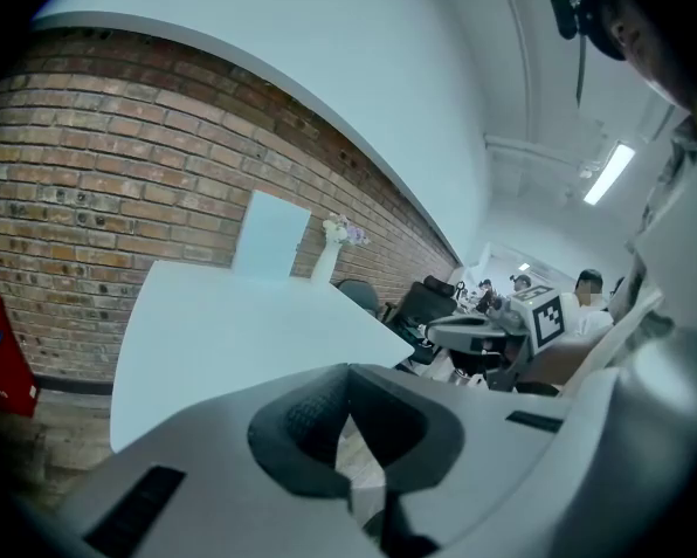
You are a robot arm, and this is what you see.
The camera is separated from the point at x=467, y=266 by 299.1 centimetres.
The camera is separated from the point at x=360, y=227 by 103.3 centimetres.
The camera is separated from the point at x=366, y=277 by 129.6 centimetres.
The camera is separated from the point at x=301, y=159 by 63.1 centimetres.
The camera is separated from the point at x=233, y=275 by 60.3 centimetres.
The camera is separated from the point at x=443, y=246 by 220.8 centimetres.
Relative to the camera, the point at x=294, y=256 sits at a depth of 74.7 centimetres.
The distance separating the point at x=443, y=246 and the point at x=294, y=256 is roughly 214.1 centimetres.
